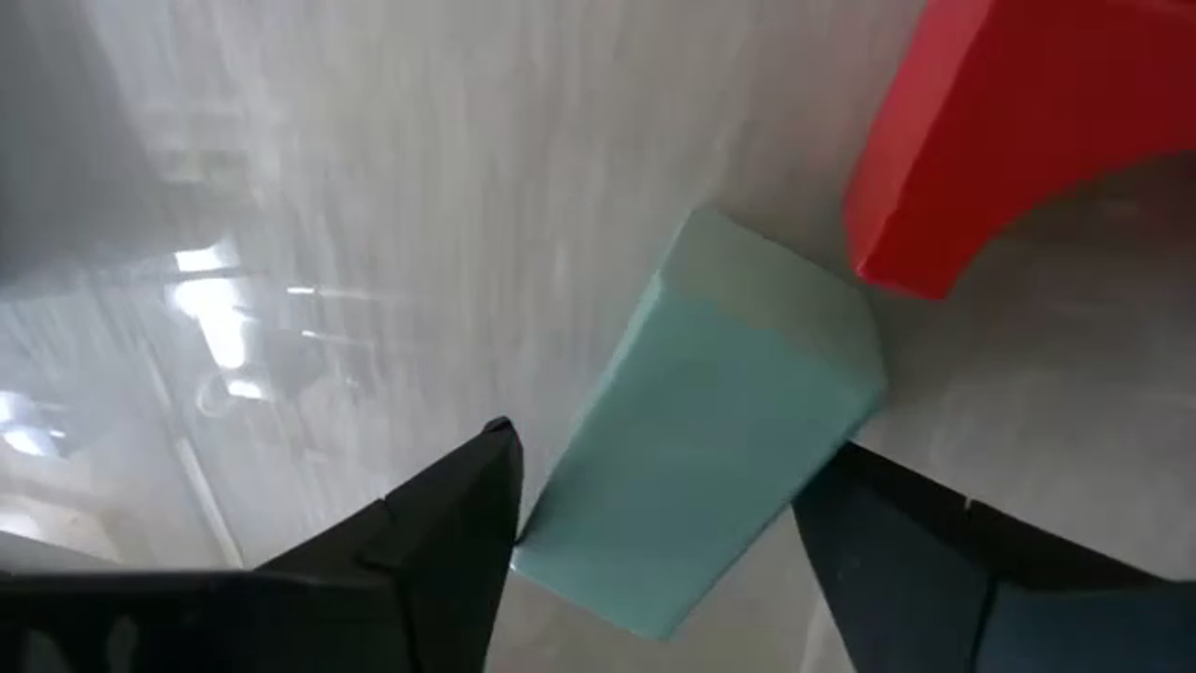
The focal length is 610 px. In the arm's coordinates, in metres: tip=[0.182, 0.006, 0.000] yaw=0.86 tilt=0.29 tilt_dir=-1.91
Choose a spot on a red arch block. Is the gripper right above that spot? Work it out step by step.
Red arch block: at (982, 131)
Spot straight below the gripper: (659, 447)
Gap right in the picture ≈ 0.032 m
Gap up in the picture ≈ 0.058 m
Picture right, in the arm's axes = (cos(yaw), sin(yaw)) = (cos(0.86), sin(0.86)) = (0.652, 0.758)
Picture up, in the arm's axes = (-sin(yaw), cos(yaw)) = (-0.758, 0.652)
Move = gap right × picture right + gap up × picture up = 0.032 × (0.652, 0.758) + 0.058 × (-0.758, 0.652) = (-0.023, 0.062) m
New position = tip + move = (0.182, 0.006) + (-0.023, 0.062) = (0.159, 0.068) m
Distance to move = √((-0.023)² + 0.062²) = 0.066 m
Lined up (within 0.02 m)? 0.066 ≥ 0.02, so no
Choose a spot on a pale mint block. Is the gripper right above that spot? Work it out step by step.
Pale mint block: at (703, 442)
Spot straight below the gripper: (659, 447)
Gap right in the picture ≈ 0.010 m
Gap up in the picture ≈ 0.019 m
Picture right, in the arm's axes = (cos(yaw), sin(yaw)) = (cos(0.86), sin(0.86)) = (0.652, 0.758)
Picture up, in the arm's axes = (-sin(yaw), cos(yaw)) = (-0.758, 0.652)
Move = gap right × picture right + gap up × picture up = 0.010 × (0.652, 0.758) + 0.019 × (-0.758, 0.652) = (-0.008, 0.020) m
New position = tip + move = (0.182, 0.006) + (-0.008, 0.020) = (0.174, 0.026) m
Distance to move = √((-0.008)² + 0.020²) = 0.022 m
Lined up (within 0.02 m)? 0.022 ≥ 0.02, so no
